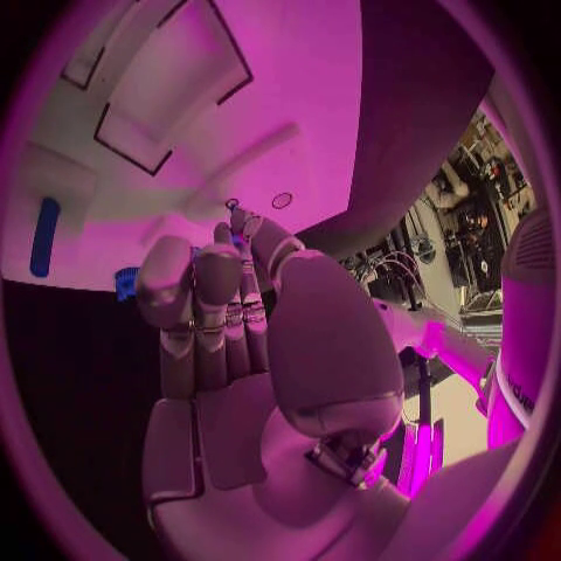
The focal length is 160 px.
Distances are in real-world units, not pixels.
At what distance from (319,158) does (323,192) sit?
0.168ft

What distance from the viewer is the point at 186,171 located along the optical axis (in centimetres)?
9.2

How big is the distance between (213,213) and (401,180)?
26.7 cm

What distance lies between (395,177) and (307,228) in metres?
0.153

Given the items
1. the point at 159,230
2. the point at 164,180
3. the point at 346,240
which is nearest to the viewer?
the point at 164,180

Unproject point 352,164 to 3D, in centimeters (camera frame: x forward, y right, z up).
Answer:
(13.9, 7.9, 9.7)

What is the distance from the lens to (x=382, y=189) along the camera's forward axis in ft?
0.658

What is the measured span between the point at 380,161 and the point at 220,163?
17.3 centimetres

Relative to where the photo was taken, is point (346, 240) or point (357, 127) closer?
point (357, 127)

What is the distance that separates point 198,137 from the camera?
74mm

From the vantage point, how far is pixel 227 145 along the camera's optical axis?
0.288 ft

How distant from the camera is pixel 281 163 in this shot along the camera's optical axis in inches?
4.58

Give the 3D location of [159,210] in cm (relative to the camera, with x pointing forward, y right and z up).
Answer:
(11.0, -10.1, 4.7)

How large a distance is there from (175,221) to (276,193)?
100 mm

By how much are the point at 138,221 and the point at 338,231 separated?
0.328m

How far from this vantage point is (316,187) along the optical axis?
16.0 cm

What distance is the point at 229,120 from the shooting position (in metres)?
0.074

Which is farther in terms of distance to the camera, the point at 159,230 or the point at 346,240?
the point at 346,240

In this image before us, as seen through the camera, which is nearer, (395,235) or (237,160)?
(237,160)

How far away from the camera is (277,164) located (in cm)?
11.6

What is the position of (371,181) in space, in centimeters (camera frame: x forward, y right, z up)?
(17.7, 12.6, 10.6)

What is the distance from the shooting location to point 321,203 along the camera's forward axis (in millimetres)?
193

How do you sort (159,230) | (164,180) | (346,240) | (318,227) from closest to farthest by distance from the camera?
(164,180)
(159,230)
(318,227)
(346,240)
